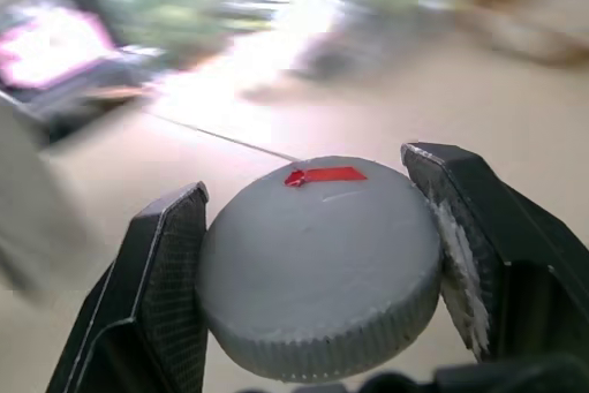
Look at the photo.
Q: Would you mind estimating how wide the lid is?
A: Approx. 42 mm
